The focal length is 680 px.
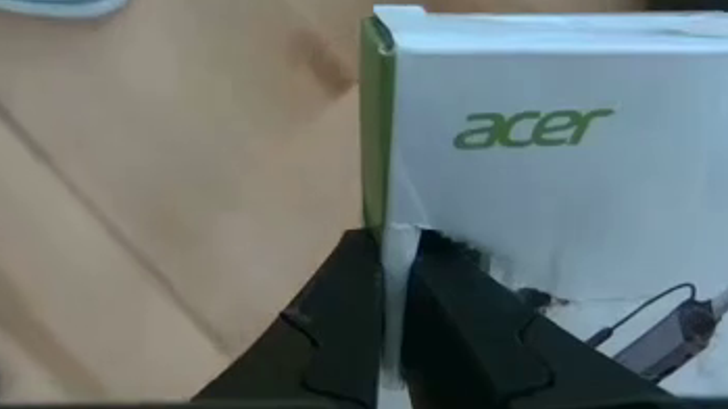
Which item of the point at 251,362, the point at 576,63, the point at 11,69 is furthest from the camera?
the point at 11,69

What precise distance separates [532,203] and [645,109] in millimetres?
20

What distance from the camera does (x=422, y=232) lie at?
100mm

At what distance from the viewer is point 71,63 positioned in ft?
0.656

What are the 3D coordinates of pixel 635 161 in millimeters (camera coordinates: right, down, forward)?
(40, -6, 101)

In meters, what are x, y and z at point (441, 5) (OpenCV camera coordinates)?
(0.024, -0.062, 0.211)

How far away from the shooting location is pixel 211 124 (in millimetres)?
207

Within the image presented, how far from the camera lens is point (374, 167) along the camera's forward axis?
9.8 centimetres

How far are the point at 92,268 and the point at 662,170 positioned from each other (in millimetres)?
167

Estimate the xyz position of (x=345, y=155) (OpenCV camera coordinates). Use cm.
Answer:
(-0.6, -1.5, 21.2)

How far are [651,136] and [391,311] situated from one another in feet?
0.148

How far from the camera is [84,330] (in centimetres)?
20.9

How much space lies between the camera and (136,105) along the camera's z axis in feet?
0.667

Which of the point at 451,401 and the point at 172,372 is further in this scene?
the point at 172,372

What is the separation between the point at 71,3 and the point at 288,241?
0.095 m

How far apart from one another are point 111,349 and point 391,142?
0.502ft

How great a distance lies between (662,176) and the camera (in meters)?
0.103

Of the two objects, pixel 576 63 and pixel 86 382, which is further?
pixel 86 382

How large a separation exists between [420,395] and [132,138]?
145mm

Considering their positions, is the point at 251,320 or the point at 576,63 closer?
the point at 576,63

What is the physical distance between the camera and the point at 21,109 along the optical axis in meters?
0.200

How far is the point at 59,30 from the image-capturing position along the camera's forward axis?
19.8 cm

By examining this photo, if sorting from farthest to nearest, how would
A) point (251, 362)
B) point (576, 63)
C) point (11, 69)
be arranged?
point (11, 69)
point (576, 63)
point (251, 362)
